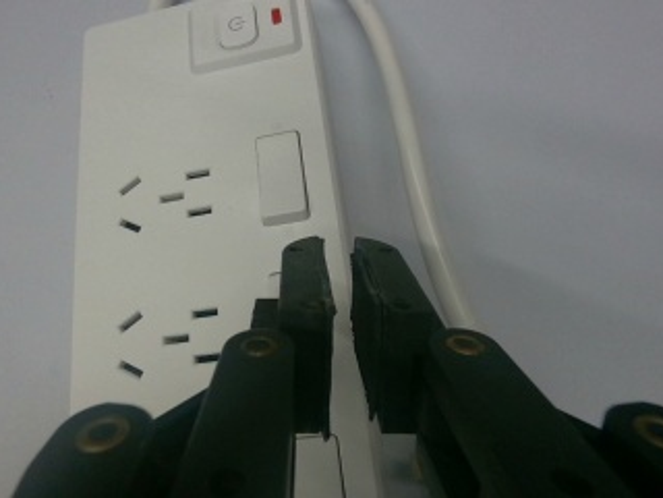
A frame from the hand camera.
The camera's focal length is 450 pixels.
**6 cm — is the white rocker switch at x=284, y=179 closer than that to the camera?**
No

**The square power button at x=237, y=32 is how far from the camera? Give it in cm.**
About 15.2 cm

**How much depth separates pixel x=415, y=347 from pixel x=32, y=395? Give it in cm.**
About 7.6 cm

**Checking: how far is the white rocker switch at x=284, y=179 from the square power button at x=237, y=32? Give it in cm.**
About 5.9 cm

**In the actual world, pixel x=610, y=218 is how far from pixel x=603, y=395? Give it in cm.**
About 5.3 cm

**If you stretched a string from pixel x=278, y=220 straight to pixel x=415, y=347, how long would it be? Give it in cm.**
About 6.7 cm

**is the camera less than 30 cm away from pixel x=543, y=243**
Yes

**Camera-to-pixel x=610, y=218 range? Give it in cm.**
About 14.5 cm

